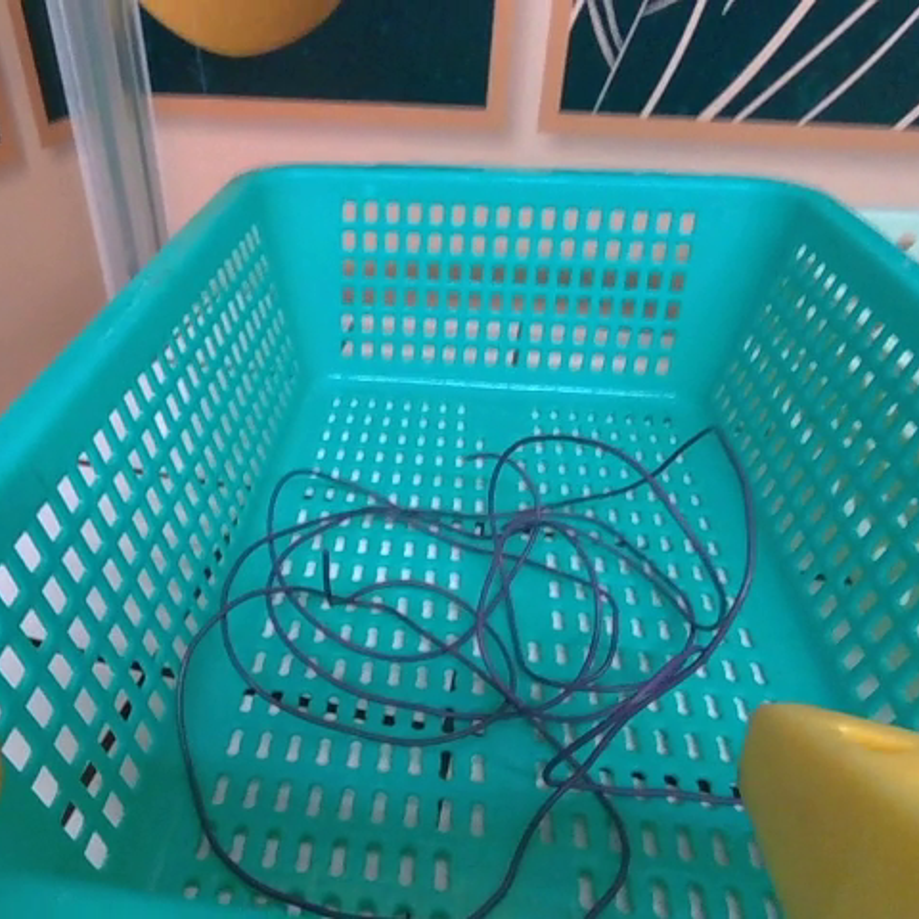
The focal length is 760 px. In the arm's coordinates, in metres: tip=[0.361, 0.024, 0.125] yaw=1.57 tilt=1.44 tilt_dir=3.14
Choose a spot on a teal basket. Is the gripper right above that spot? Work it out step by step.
Teal basket: pixel (190, 441)
Where the gripper would land: below the picture
Offset right in the picture ≈ -0.058 m
Offset up in the picture ≈ 0.158 m
Picture right, in the arm's axes = (cos(yaw), sin(yaw)) = (cos(1.57), sin(1.57)) = (0.001, 1.000)
Picture up, in the arm's axes = (-sin(yaw), cos(yaw)) = (-1.000, 0.001)
Move = offset right · picture right + offset up · picture up = -0.058 · (0.001, 1.000) + 0.158 · (-1.000, 0.001) = (-0.158, -0.058) m
Target = tip + move = (0.361, 0.024) + (-0.158, -0.058) = (0.203, -0.034) m
Distance to move = √((-0.158)² + (-0.058)²) = 0.168 m
Lined up (within 0.02 m)? 0.168 ≥ 0.02, so no
